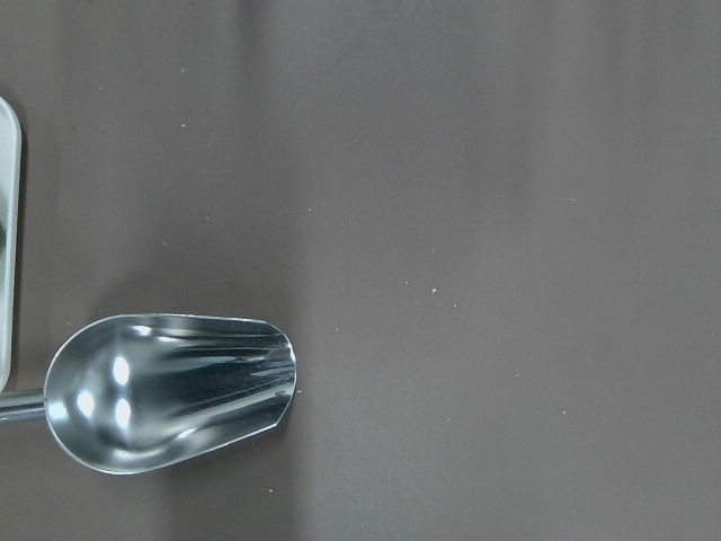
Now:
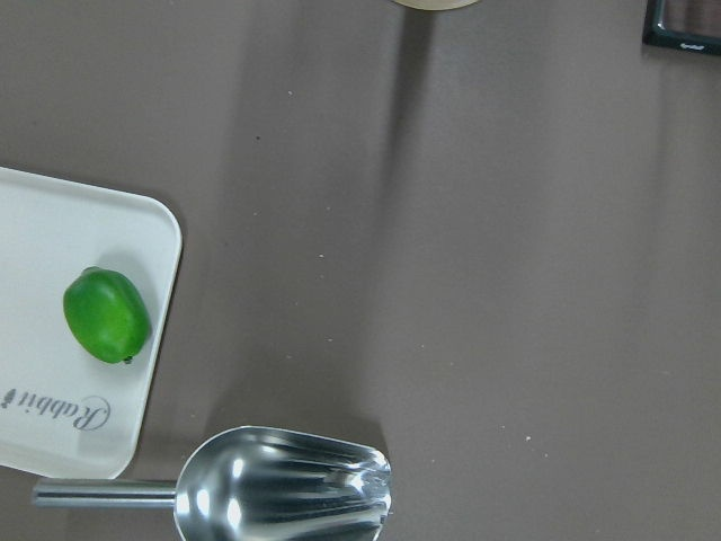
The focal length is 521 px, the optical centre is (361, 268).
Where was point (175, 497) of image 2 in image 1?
[45, 403]
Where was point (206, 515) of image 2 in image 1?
[91, 418]
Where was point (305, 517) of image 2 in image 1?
[207, 405]
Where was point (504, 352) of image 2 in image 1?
[401, 199]
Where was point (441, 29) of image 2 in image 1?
out of view
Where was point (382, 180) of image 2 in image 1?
[239, 26]
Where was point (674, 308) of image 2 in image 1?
[576, 123]
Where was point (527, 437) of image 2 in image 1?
[438, 286]
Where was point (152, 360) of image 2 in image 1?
[9, 266]
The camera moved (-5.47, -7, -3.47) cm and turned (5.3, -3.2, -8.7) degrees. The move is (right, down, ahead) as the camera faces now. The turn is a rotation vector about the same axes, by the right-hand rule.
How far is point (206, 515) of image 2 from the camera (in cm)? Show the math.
In image 1: (91, 418)
Lens distortion: small
With the camera's turn undone = (91, 418) rotated by (-5.3, 3.2, 8.7) degrees = (97, 425)
Parallax in x = 97 − 206 = -109 px
Pixels from centre = 97 − 361 = -264 px
Depth = (focal length × move right − pixels from centre × move ahead) / parallax = (521 × (-5.47) − (-264) × (-3.47)) / (-109) = (-2849.87 − 916.08) / (-109) = -3765.95 / (-109) = 34.5 cm
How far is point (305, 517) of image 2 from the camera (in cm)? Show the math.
In image 1: (207, 405)
Lens distortion: small
With the camera's turn undone = (207, 405) rotated by (-5.3, 3.2, 8.7) degrees = (212, 432)
Parallax in x = 212 − 305 = -93 px
Pixels from centre = 212 − 361 = -149 px
Depth = (focal length × move right − pixels from centre × move ahead) / parallax = (521 × (-5.47) − (-149) × (-3.47)) / (-93) = (-2849.87 − 517.03) / (-93) = -3366.9 / (-93) = 36.2 cm
